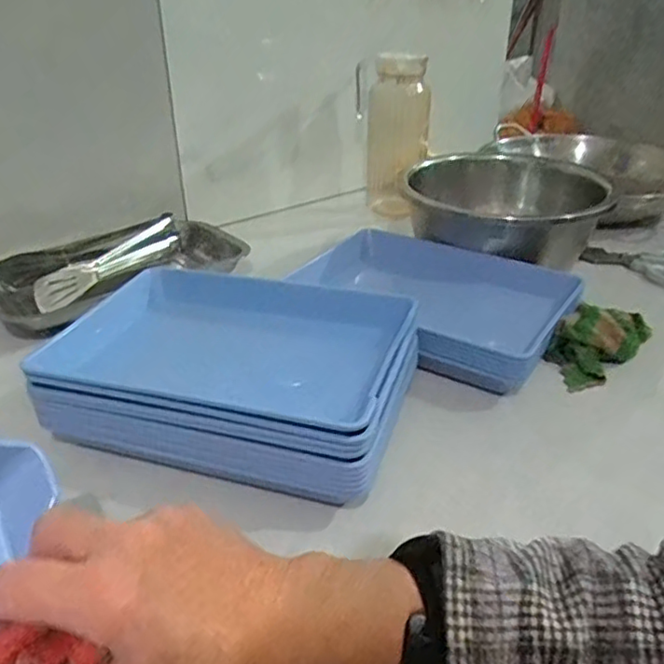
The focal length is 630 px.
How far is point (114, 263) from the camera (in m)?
0.74
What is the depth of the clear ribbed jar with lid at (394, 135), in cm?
88.0
